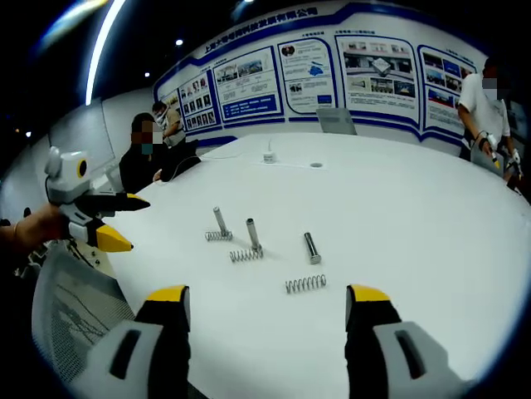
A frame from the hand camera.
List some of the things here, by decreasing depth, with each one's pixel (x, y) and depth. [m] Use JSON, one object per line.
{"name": "gray mesh chair", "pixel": [338, 120], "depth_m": 1.335}
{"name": "metal spring", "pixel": [210, 236], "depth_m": 0.315}
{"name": "silver metal pin", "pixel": [216, 211], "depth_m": 0.293}
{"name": "silver metal pin", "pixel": [255, 245], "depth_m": 0.272}
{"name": "metal spring", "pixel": [248, 254], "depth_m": 0.269}
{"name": "silver metal pin", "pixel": [314, 258], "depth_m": 0.230}
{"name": "metal spring", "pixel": [318, 281], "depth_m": 0.210}

